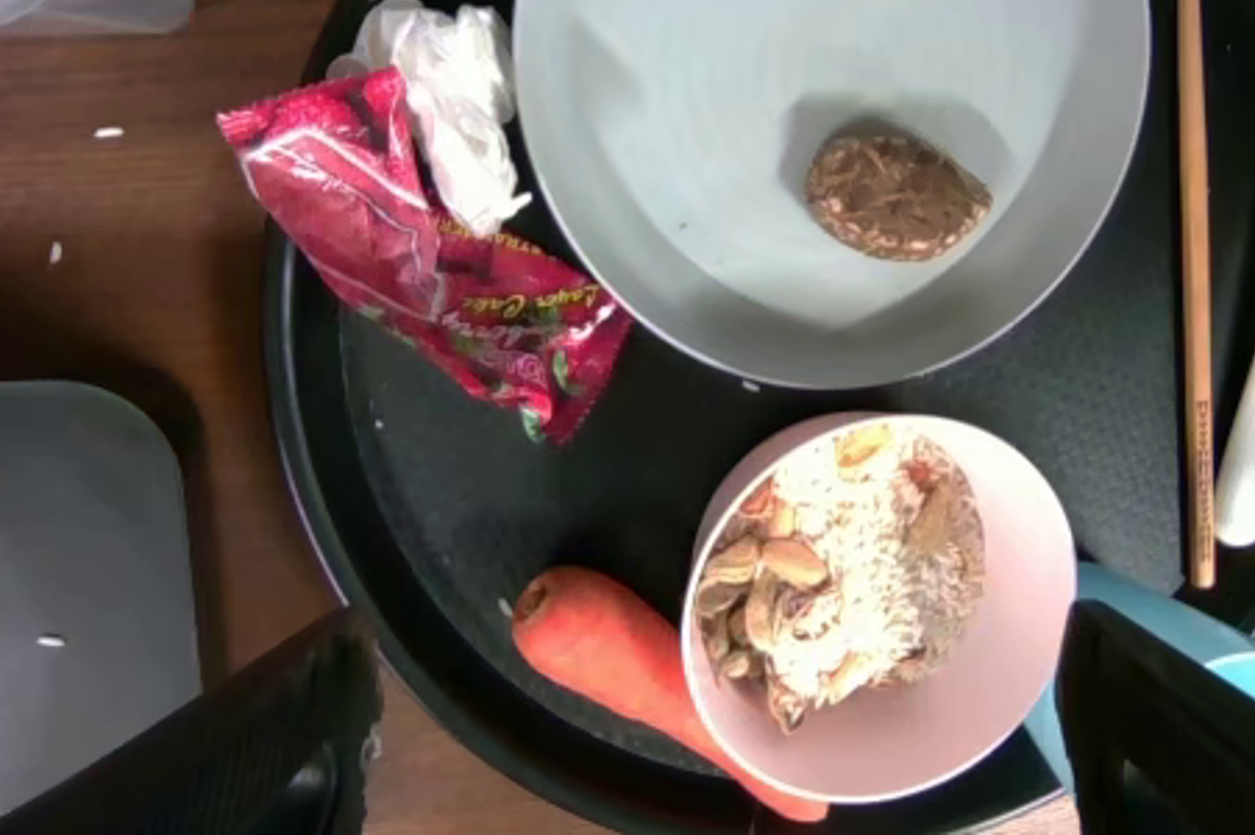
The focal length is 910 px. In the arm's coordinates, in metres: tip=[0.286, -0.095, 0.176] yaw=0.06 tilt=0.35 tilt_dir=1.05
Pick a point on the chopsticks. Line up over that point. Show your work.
Chopsticks: at (1192, 224)
Where the gripper would land: (607, 352)
Gap right in the picture ≈ 0.196 m
Gap up in the picture ≈ 0.037 m
Picture right, in the arm's axes = (cos(yaw), sin(yaw)) = (cos(0.06), sin(0.06)) = (0.998, 0.060)
Picture up, in the arm's axes = (-sin(yaw), cos(yaw)) = (-0.060, 0.998)
Move = gap right * picture right + gap up * picture up = 0.196 * (0.998, 0.060) + 0.037 * (-0.060, 0.998) = (0.193, 0.049) m
Target = tip + move = (0.286, -0.095) + (0.193, 0.049) = (0.479, -0.046) m
Distance to move = sqrt(0.193^2 + 0.049^2) = 0.199 m
Lined up to begin with (within 0.02 m)? 0.199 >= 0.02, so no
